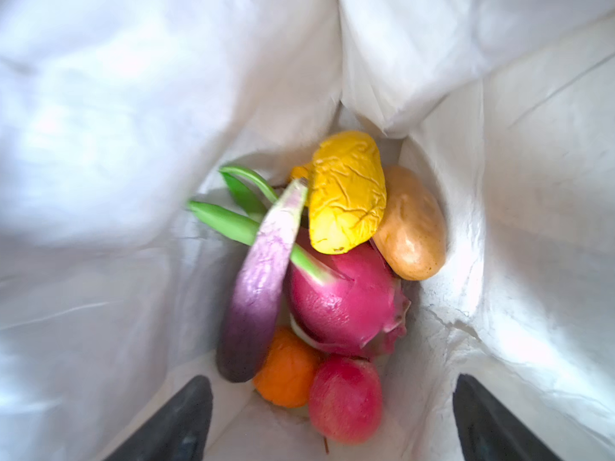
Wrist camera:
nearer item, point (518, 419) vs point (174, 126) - Point (518, 419)
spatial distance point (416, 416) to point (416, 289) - 8.9 centimeters
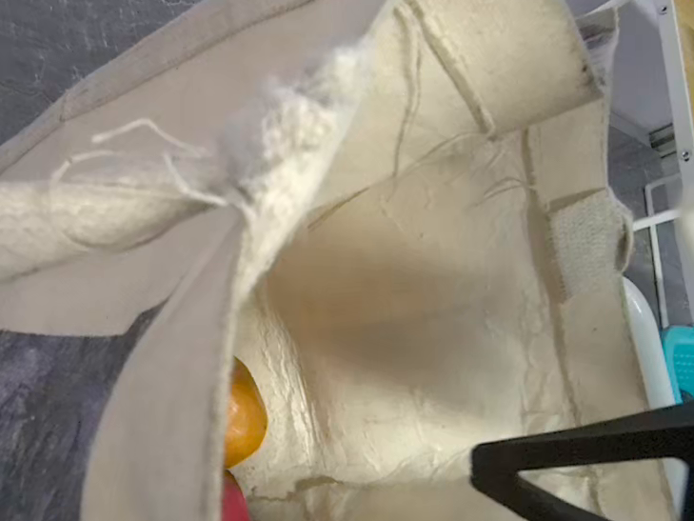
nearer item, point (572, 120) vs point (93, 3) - Point (572, 120)
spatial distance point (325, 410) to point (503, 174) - 14.2 centimeters
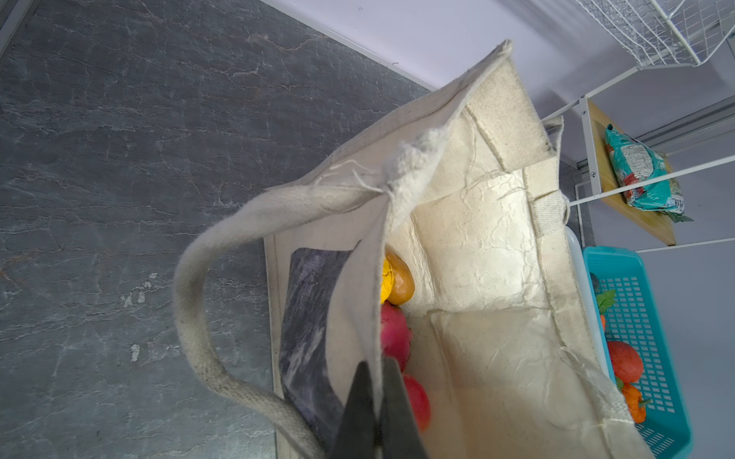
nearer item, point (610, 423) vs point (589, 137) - Point (610, 423)
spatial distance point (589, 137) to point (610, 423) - 45.0 centimeters
